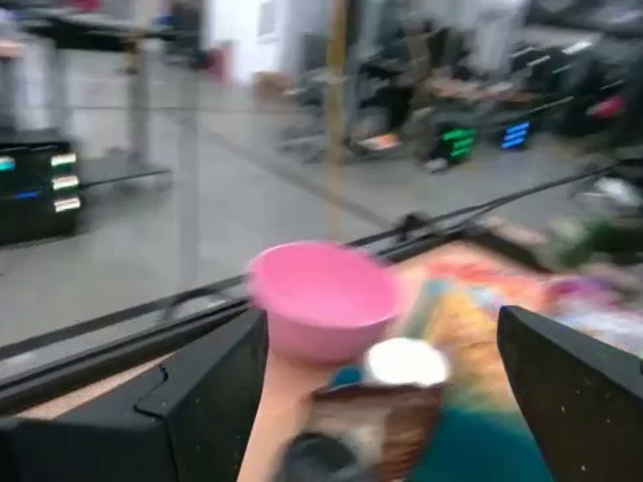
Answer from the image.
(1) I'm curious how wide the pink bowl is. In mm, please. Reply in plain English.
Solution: Looks like 139 millimeters.
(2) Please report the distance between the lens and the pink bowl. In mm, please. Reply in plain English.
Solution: 480 millimeters, roughly.
